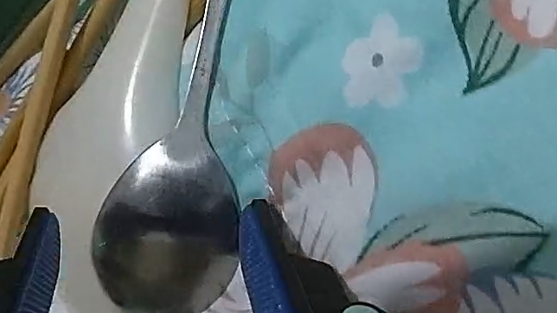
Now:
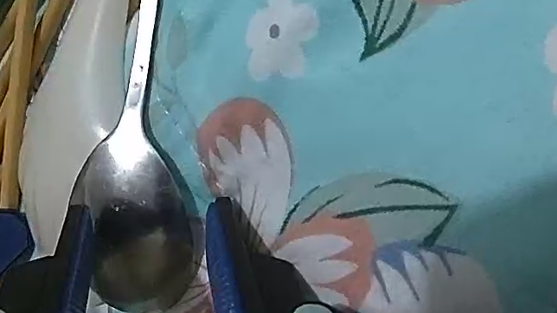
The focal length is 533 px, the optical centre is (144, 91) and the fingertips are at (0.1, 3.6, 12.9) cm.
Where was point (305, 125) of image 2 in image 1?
[398, 154]
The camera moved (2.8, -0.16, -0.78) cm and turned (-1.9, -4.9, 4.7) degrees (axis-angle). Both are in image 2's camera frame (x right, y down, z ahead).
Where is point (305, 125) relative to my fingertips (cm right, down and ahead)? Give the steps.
In image 1: (398, 154)
Lens distortion: too large to triangulate
Depth ≈ 9.6 cm
Right of the camera = (x - centre x) × depth / focal length = (305 - 144) × 9.6 / 533 = 2.9 cm
Down from the camera = (y - centre y) × depth / focal length = (125 - 91) × 9.6 / 533 = 0.6 cm
From the fingertips = (right, down, depth) - fingertips = (2.9, 0.6, 9.6) - (0.1, 3.6, 12.9) = (2.8, -3.0, -3.3) cm
Between the fingers? no
